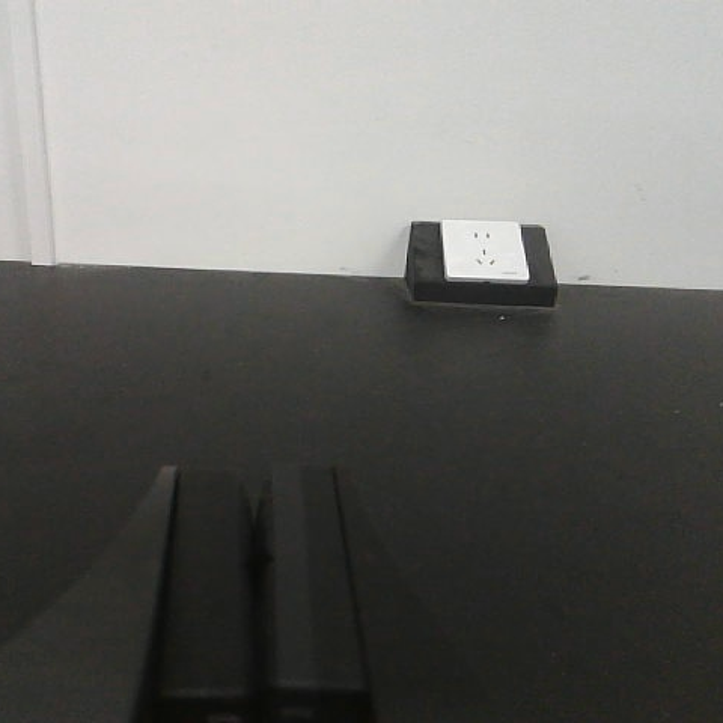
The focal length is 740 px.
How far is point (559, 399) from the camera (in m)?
0.57
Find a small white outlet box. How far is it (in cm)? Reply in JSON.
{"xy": [481, 249], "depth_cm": 79.3}
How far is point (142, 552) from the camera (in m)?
0.09
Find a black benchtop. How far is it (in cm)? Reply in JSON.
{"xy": [552, 463], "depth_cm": 48.6}
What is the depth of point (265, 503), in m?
0.11
